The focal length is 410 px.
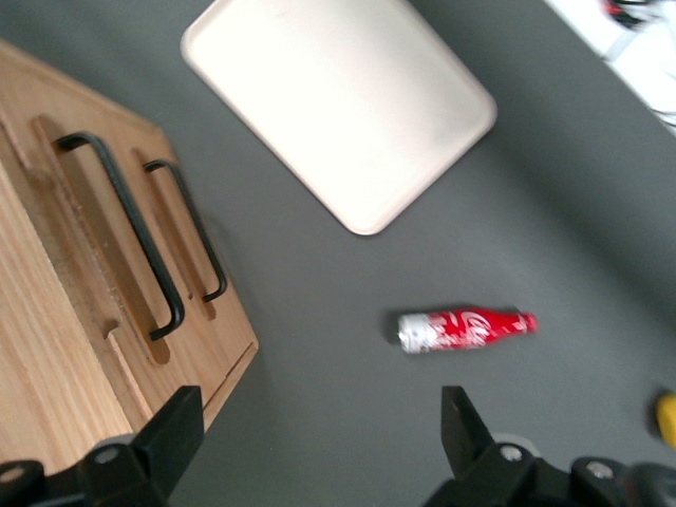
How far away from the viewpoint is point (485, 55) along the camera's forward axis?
1.857 feet

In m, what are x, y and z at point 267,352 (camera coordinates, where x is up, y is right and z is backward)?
(-0.146, -0.111, -0.605)

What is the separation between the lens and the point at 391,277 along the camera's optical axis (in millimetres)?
595

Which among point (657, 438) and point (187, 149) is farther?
point (657, 438)

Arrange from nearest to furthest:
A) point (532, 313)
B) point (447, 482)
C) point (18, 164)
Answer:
1. point (447, 482)
2. point (18, 164)
3. point (532, 313)

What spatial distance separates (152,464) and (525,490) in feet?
0.297

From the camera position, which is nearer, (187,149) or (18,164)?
(18,164)

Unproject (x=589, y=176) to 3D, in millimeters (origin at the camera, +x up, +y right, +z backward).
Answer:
(112, 357, -583)

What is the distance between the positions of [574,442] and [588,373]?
0.361 ft

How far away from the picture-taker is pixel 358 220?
587 millimetres

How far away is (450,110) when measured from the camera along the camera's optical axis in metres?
0.573

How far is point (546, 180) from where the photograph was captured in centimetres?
58.4

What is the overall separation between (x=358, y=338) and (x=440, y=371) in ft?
0.437

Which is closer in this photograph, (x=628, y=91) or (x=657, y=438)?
(x=628, y=91)

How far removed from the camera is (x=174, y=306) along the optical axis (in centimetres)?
32.0

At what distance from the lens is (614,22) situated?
1.861ft

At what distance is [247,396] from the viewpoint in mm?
610

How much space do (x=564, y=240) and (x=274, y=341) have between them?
1.482 ft

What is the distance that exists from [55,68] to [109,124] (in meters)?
0.261

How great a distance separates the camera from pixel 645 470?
8.7 centimetres

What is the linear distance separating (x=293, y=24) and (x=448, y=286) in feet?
1.409

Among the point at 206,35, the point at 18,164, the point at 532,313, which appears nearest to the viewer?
the point at 18,164

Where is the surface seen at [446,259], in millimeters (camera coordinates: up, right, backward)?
(-8, 151, -593)
